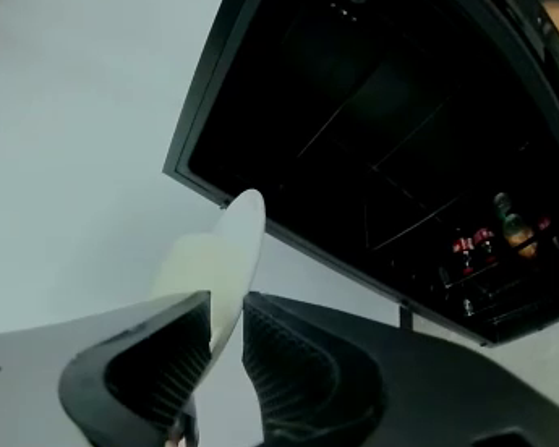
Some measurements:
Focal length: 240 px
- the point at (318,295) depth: 0.735 meters
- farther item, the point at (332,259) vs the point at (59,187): The point at (59,187)
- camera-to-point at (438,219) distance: 0.574 meters
